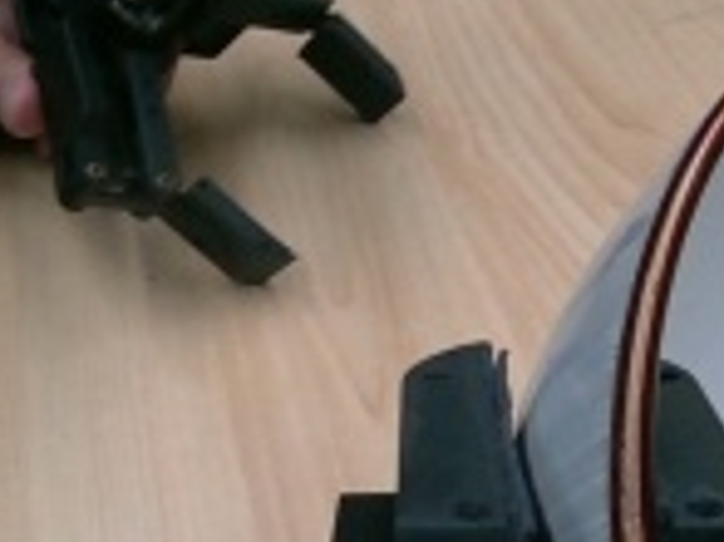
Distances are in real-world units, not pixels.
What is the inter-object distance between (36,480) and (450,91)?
0.220 meters

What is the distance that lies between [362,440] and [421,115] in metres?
0.158

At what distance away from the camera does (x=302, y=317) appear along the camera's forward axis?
35.2 cm

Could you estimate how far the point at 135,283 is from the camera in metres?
0.372

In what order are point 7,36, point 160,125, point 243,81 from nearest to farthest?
1. point 160,125
2. point 7,36
3. point 243,81

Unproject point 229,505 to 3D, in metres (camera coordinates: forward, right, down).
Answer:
(0.302, -0.037, 0.066)

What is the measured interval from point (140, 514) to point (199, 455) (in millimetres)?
24

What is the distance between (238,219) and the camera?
1.129 feet

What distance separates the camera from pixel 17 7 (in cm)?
35.3

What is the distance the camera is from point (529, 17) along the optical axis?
1.528ft

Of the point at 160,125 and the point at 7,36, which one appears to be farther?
the point at 7,36

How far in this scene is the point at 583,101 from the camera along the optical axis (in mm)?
418

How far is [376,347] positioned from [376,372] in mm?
11

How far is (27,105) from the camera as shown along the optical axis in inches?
13.53

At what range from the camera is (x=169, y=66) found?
394 millimetres

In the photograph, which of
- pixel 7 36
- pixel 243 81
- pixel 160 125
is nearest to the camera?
pixel 160 125

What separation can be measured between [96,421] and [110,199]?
6.7cm

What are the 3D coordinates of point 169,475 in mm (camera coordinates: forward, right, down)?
(312, -55, 60)

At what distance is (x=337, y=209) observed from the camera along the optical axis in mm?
388

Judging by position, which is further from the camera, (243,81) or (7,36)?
(243,81)

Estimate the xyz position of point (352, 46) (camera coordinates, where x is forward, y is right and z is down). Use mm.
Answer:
(406, -3, -82)

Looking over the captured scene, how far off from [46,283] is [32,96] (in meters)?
0.067
